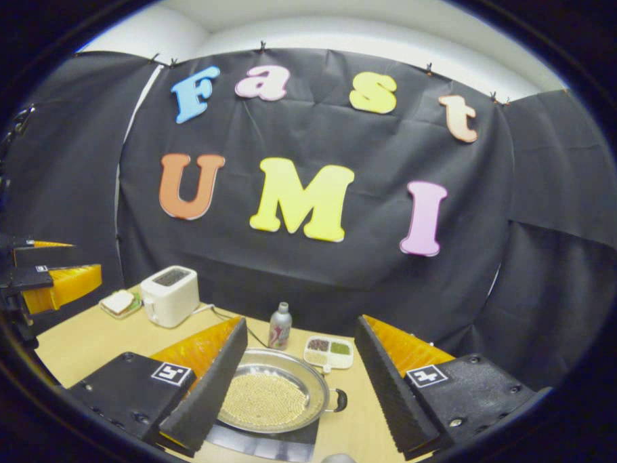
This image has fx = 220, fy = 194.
Input: What's the z-distance of pixel (210, 240) from the camera?
A) 845 millimetres
B) 2770 millimetres
C) 466 millimetres
D) 1530 millimetres
Output: A)
Input: Is the distance from the camera to pixel (401, 197) smaller than the distance from the camera to pixel (360, 375)?
A) No
B) Yes
Output: A)
Input: Which one is less deep in the scene, pixel (326, 179) or pixel (388, 382)?
A) pixel (326, 179)
B) pixel (388, 382)
Output: B)
